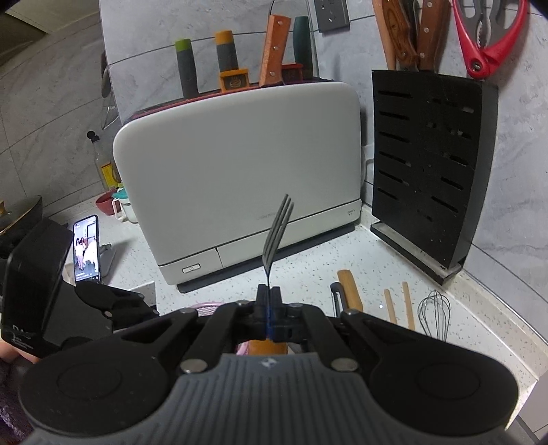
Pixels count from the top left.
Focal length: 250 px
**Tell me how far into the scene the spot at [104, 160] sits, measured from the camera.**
Estimated at 73.9 cm.

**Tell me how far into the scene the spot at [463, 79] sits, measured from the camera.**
Estimated at 16.4 cm.

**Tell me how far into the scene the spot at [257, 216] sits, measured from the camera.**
Estimated at 39.7 cm.

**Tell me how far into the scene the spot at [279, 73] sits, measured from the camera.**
Estimated at 31.0 cm.

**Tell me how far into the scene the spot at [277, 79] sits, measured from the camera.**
Estimated at 31.3 cm.

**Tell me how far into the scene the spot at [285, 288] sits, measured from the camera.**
Estimated at 39.1 cm.

